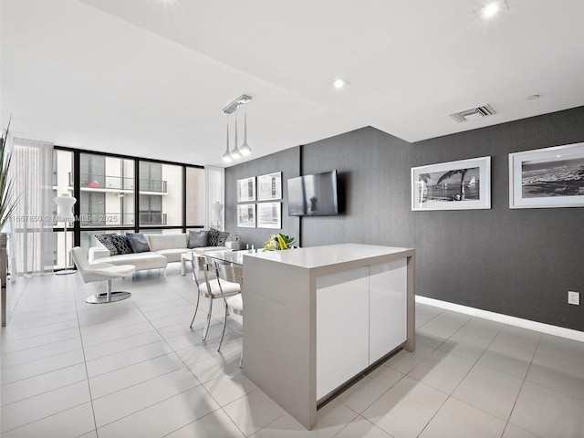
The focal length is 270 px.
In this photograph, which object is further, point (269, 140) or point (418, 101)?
point (269, 140)

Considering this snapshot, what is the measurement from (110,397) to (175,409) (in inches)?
18.6

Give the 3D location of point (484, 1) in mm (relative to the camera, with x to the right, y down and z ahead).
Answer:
(1008, -1142, 1421)

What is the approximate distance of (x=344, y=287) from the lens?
68.0 inches

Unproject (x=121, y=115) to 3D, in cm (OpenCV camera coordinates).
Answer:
(-242, -148, 386)

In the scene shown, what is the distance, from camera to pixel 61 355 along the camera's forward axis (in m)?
2.26

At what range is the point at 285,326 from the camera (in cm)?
160

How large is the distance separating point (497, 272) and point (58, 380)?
13.8 ft

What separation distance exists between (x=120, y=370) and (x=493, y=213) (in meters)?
3.98

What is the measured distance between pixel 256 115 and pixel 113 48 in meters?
1.80

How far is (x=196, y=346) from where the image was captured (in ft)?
7.98

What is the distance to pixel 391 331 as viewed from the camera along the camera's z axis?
2.18 metres

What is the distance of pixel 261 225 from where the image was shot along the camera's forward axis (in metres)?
6.41

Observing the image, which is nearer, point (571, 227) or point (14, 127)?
point (571, 227)

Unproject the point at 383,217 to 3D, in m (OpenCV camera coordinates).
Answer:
(1.40, -0.02, 4.12)

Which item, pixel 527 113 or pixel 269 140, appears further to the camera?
pixel 269 140

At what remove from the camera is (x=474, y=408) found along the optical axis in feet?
5.45

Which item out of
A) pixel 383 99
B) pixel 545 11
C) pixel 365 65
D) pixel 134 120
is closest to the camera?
pixel 545 11

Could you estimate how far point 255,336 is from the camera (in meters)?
1.84

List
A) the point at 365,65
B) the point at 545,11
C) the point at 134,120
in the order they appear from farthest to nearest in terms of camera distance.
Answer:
the point at 134,120, the point at 365,65, the point at 545,11

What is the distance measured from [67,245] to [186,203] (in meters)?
2.70

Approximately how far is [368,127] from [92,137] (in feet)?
16.0

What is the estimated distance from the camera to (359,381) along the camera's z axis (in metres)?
1.93
